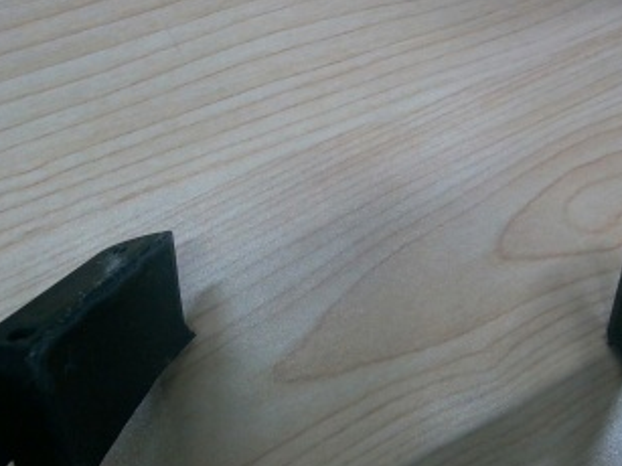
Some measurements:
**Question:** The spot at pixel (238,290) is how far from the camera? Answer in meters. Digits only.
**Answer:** 0.105

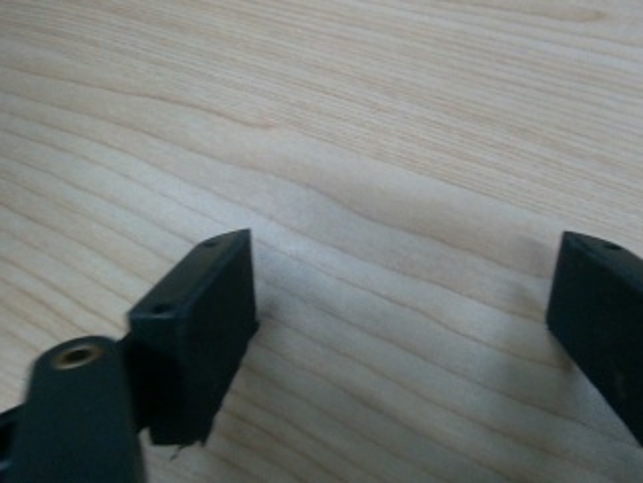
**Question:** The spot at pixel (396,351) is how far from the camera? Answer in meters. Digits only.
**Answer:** 0.099

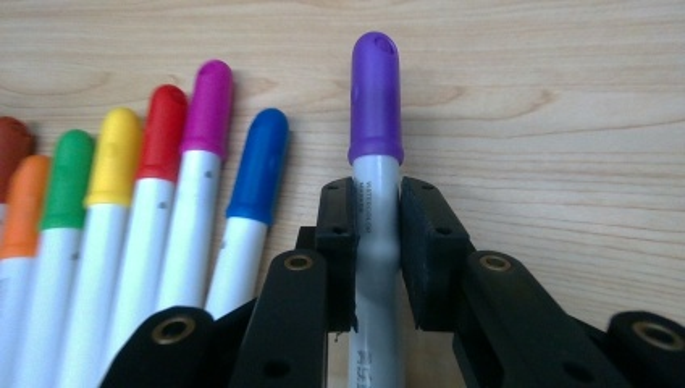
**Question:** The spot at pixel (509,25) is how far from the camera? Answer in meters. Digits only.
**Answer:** 0.153

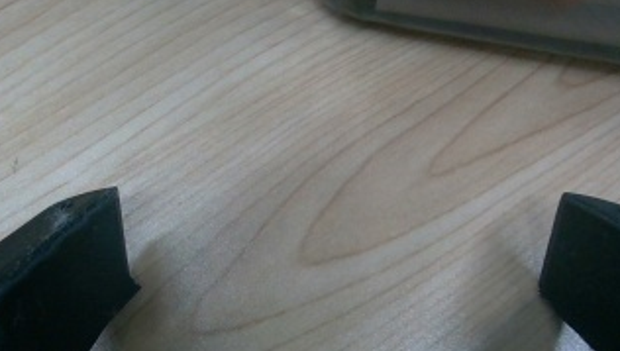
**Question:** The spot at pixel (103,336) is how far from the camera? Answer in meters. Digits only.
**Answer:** 0.091

